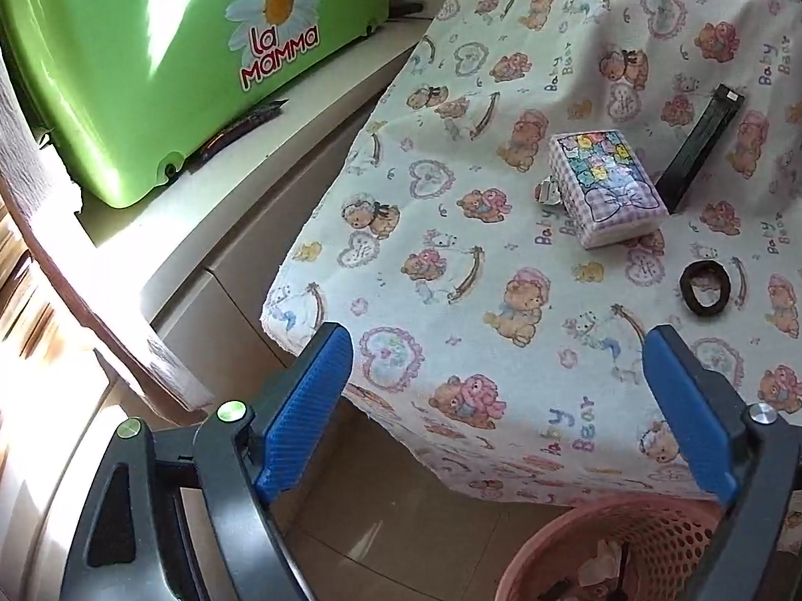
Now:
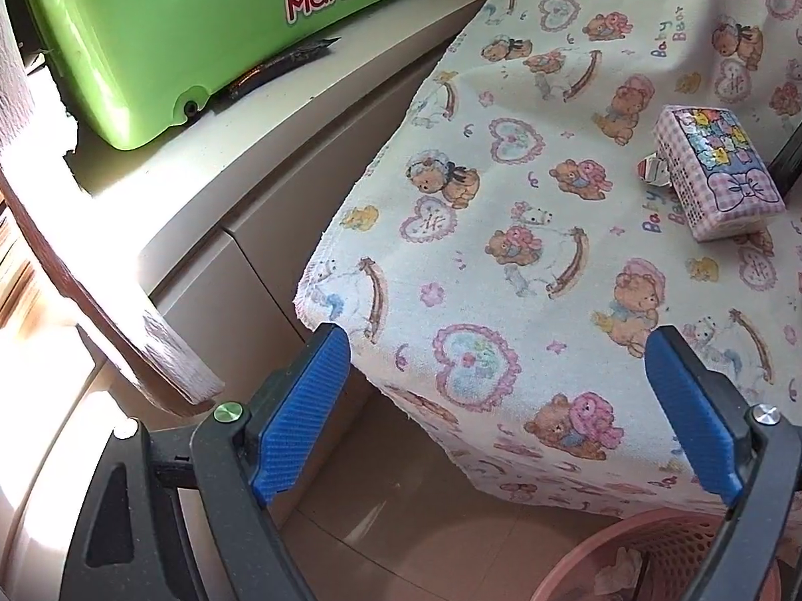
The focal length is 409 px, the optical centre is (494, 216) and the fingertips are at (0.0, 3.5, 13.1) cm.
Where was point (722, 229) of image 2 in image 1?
[603, 237]
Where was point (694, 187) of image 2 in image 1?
[575, 203]
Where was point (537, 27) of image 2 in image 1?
[452, 74]
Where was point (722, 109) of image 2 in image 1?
[609, 130]
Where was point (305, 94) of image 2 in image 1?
[262, 152]
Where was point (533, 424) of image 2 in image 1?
[434, 399]
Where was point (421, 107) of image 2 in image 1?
[354, 157]
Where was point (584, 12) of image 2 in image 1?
[491, 55]
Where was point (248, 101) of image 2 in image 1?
[216, 161]
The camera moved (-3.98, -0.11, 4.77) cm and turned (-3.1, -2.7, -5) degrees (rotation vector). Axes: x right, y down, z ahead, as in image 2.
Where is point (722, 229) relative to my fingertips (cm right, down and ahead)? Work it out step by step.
Match in image 1: (603, 237)
Lens distortion: too large to triangulate
Depth: about 18.0 cm
Right of the camera: about 11.3 cm
Down from the camera: about 0.7 cm
Offset = (right, down, depth) - fingertips = (11.3, 0.7, 18.0) - (0.0, 3.5, 13.1) = (11.3, -2.8, 4.9) cm
Would the fingertips close on that exact spot? no
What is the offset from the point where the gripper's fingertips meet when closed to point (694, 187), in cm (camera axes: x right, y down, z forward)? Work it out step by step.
Match in image 1: (575, 203)
Lens distortion: too large to triangulate
Depth: about 18.6 cm
Right of the camera: about 10.0 cm
Down from the camera: about -1.4 cm
Offset = (right, down, depth) - fingertips = (10.0, -1.4, 18.6) - (0.0, 3.5, 13.1) = (10.0, -4.9, 5.5) cm
Would the fingertips close on that exact spot? no
